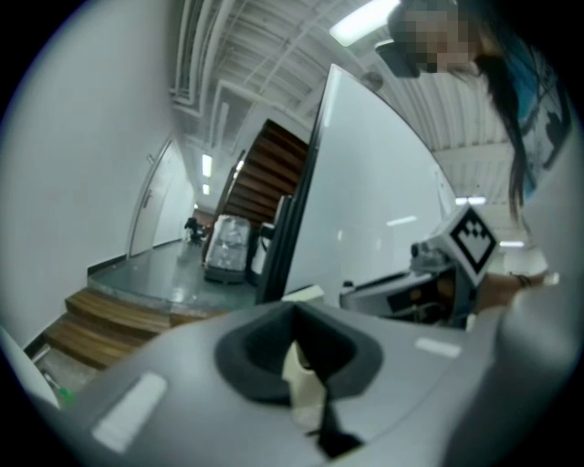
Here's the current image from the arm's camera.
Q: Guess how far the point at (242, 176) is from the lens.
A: Around 97.0 inches.
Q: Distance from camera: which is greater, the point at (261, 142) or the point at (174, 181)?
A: The point at (174, 181).
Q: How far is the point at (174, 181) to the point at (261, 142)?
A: Around 86.7 inches.
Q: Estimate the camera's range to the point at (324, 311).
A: Around 3.1 inches.
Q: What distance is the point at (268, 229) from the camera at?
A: Around 8.0 inches.
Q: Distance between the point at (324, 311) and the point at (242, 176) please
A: Around 111.3 inches.
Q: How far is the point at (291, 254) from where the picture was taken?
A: Around 8.4 inches.
